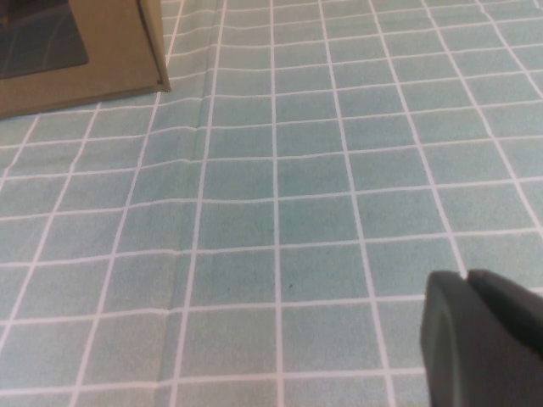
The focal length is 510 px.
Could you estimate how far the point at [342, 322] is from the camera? Looking through the camera, the point at [342, 322] is about 246mm away.
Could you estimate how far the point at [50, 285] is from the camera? Looking through the camera, the point at [50, 285] is about 284mm away.
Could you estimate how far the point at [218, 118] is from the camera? Looking through the camera, the point at [218, 118] is about 379mm away.
